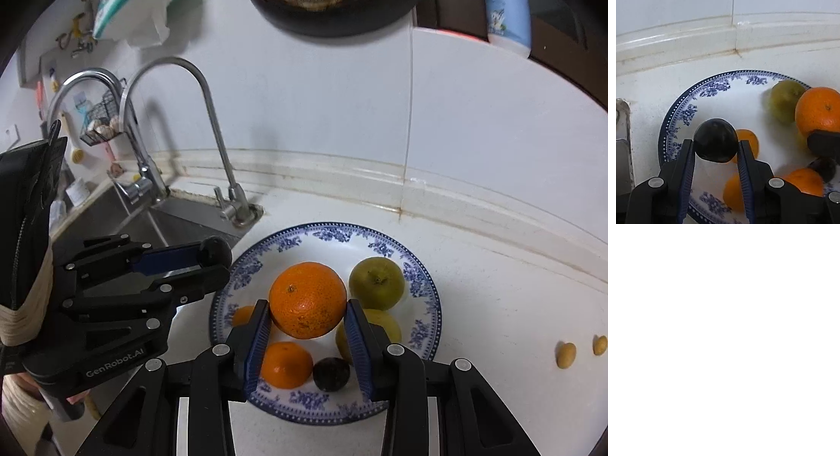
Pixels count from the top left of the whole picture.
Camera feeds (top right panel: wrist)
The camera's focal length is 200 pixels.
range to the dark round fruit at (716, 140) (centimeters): 11.7
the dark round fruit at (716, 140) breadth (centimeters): 2.8
